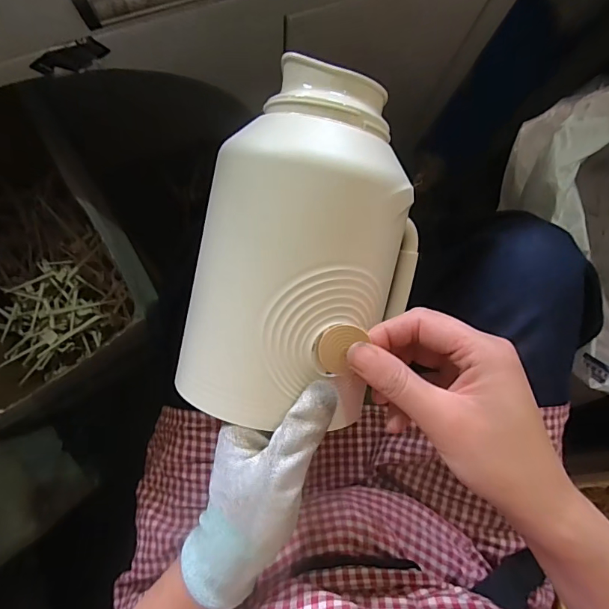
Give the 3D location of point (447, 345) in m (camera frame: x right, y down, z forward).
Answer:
(0.080, 0.023, 0.243)

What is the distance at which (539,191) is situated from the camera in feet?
1.597

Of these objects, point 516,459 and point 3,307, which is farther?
point 3,307

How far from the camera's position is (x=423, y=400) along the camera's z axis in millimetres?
234

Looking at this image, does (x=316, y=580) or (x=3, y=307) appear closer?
(x=316, y=580)

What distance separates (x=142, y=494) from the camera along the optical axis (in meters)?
0.422

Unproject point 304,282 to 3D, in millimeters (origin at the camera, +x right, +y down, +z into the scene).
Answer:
(0, -12, 245)

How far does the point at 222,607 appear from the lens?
0.255 m

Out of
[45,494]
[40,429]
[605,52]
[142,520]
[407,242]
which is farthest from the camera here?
[40,429]

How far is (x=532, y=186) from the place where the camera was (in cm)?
50.2

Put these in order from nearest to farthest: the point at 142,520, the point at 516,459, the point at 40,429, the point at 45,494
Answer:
1. the point at 516,459
2. the point at 142,520
3. the point at 45,494
4. the point at 40,429

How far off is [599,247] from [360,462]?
495mm

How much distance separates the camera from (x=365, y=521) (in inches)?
13.76

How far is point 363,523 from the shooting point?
1.141 ft

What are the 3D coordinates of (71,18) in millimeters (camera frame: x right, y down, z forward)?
(-165, -202, 307)

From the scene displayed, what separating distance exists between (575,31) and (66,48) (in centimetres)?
52.4

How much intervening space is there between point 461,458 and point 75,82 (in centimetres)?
70.1

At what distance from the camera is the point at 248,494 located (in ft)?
0.800

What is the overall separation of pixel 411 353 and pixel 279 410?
3.89 inches

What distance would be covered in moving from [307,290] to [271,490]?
112mm

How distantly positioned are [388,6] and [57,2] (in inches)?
13.42

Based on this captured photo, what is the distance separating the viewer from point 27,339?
69.4cm

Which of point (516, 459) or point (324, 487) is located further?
point (324, 487)
